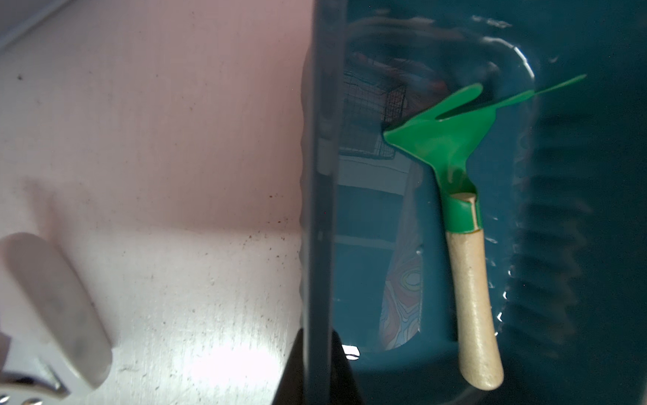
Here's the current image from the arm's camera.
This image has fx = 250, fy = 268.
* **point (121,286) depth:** 102 mm.
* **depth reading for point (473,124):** 138 mm.
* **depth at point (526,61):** 135 mm.
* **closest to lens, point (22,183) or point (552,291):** Point (22,183).
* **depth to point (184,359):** 119 mm.
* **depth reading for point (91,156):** 92 mm.
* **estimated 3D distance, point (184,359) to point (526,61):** 225 mm.
